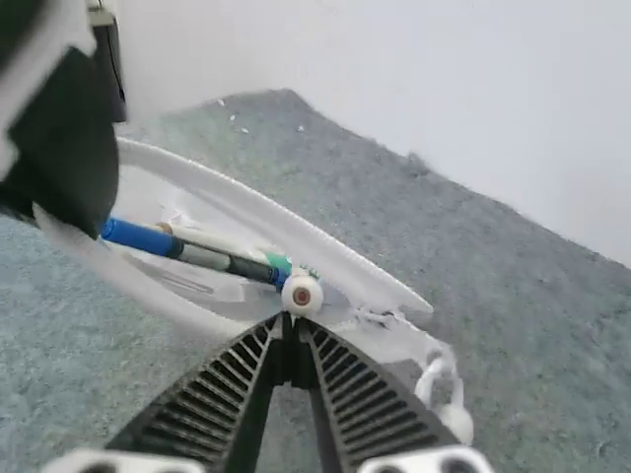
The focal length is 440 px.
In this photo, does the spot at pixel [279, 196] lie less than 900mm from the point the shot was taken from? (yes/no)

Yes

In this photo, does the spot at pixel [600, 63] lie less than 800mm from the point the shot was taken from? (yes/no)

Yes

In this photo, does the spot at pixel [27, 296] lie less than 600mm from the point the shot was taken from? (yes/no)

Yes

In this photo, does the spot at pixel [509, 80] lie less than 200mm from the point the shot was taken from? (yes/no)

No

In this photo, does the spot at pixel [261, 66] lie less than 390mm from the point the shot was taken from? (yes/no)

No

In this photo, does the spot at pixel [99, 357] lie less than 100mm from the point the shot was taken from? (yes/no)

No

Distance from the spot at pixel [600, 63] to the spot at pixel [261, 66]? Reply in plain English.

Measured in 3D, the distance from the spot at pixel [261, 66] to the spot at pixel [600, 63] is 459mm.

